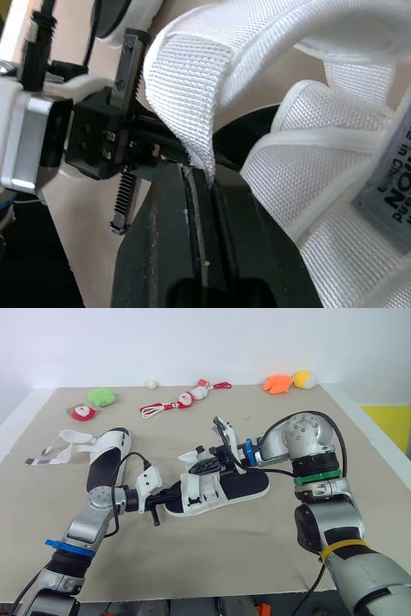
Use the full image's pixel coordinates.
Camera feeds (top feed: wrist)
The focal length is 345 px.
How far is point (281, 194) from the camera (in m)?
0.12
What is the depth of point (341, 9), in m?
0.08
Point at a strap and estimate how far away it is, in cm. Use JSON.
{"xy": [186, 86], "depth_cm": 8.1}
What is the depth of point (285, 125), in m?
0.14
